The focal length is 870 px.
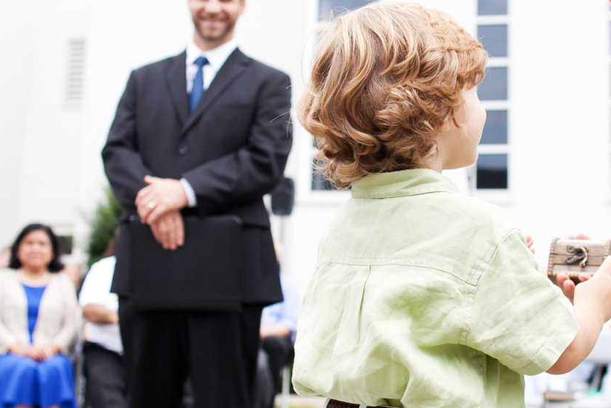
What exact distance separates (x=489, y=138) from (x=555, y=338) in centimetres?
1292

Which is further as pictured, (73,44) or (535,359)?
(73,44)

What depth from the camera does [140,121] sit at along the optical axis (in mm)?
3750

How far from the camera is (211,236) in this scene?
342cm

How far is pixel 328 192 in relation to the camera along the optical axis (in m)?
15.1

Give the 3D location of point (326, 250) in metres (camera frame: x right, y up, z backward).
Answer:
(0.04, -0.09, -1.78)

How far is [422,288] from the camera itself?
1.53 m

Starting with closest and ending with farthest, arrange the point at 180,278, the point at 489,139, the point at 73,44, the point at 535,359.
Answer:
the point at 535,359 < the point at 180,278 < the point at 489,139 < the point at 73,44

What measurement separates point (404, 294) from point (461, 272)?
11 cm

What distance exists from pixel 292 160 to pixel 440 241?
46.9ft

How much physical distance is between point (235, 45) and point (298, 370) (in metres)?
2.37

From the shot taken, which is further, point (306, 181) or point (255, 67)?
point (306, 181)

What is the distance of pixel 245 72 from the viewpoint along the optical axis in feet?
12.1

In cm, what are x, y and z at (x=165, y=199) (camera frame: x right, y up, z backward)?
(-52, 2, -336)

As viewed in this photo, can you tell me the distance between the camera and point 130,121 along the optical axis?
3789 mm

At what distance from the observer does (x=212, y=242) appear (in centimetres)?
342

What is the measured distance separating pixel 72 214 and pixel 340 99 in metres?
20.0

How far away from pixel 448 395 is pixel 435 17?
74cm

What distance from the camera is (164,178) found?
142 inches

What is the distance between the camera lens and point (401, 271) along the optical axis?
62.1 inches

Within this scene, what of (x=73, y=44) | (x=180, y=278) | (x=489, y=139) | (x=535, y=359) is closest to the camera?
(x=535, y=359)

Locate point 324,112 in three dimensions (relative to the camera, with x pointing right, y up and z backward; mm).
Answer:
(38, 178, -1690)

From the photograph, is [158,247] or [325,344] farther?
[158,247]
